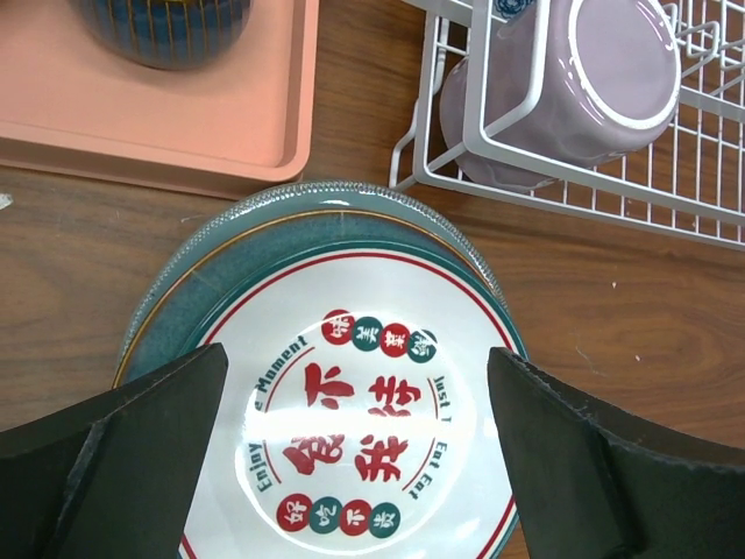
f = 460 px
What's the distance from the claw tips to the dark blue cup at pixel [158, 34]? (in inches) The dark blue cup at pixel [158, 34] lies roughly 6.6 inches from the fingertips.
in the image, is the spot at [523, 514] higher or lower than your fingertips The spot at [523, 514] is lower in the image.
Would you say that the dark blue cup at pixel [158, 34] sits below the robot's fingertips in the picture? No.
